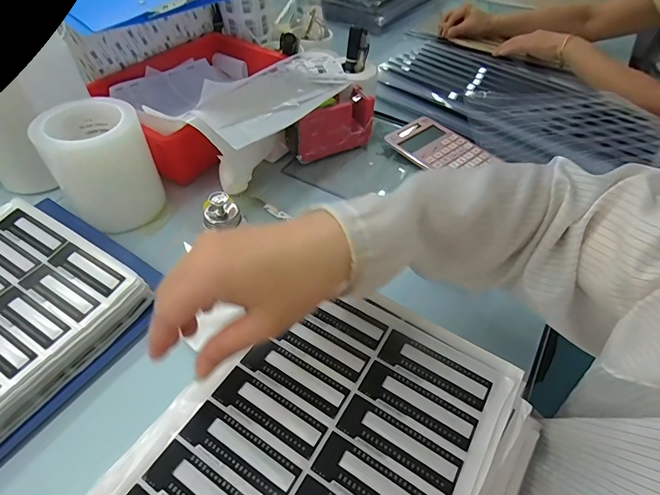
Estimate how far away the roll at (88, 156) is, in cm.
47.5
